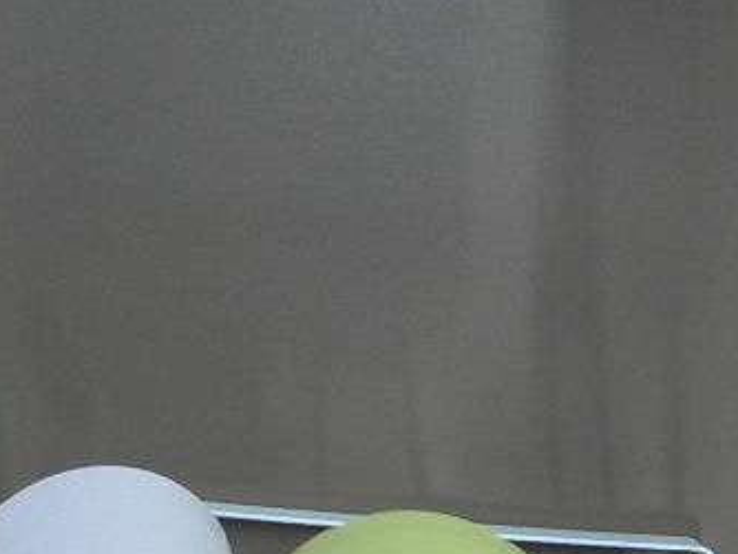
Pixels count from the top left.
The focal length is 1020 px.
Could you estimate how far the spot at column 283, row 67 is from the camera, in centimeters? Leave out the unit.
35.5
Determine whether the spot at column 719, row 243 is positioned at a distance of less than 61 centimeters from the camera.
Yep.
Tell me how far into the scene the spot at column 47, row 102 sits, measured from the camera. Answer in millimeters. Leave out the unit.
355
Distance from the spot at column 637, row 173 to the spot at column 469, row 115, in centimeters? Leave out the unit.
6.1
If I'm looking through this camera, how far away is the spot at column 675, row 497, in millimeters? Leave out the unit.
352
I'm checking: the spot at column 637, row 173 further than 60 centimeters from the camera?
Nope.
